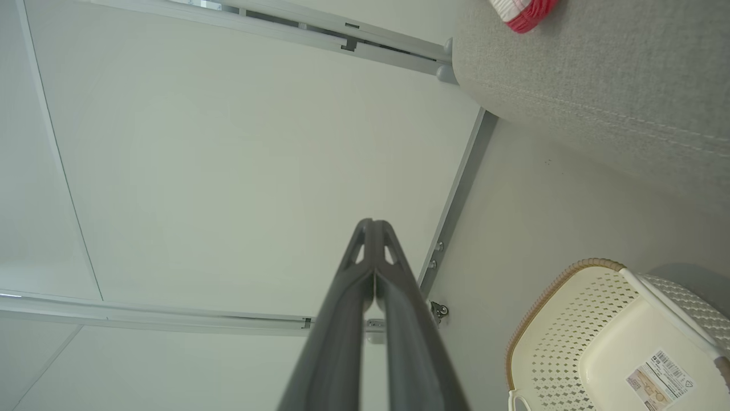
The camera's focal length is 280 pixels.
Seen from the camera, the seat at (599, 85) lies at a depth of seven inches.
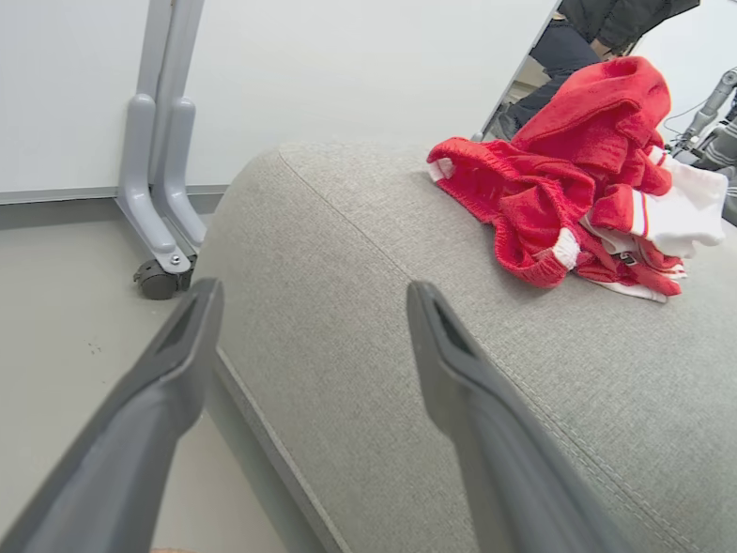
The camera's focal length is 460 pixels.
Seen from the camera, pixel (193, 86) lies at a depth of twenty-six inches.
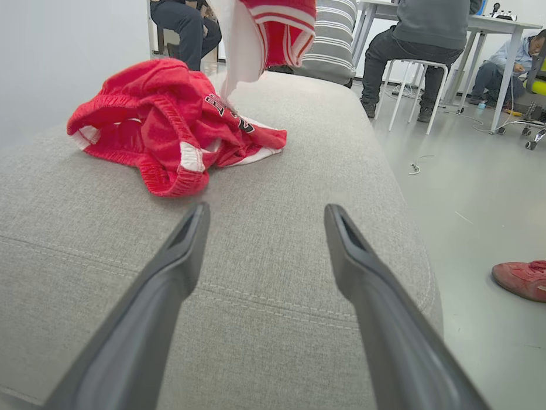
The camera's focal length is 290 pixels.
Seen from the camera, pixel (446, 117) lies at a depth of ninety-three inches.
